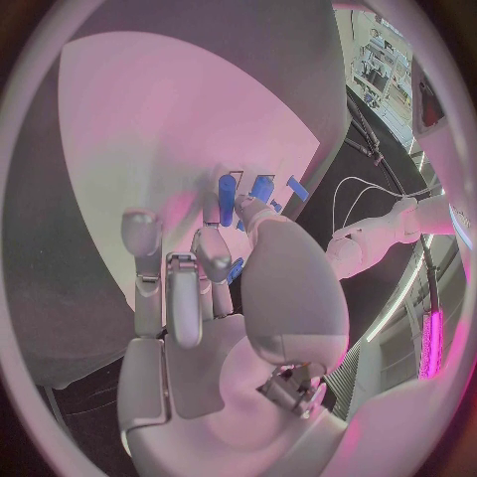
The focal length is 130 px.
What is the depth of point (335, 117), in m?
0.226
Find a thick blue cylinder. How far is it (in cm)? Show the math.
Pixel: (263, 186)
Edge pixels: (254, 183), (271, 192)
Size in pixels = sqrt((271 - 254)^2 + (192 - 183)^2) = 19 px
Real size ≈ 2.0 cm
Distance from the camera = focal length * real size / size in pixels = 130 * 2.0 / 19 = 13.7 cm
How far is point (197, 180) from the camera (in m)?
0.106
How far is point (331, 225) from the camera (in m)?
0.627
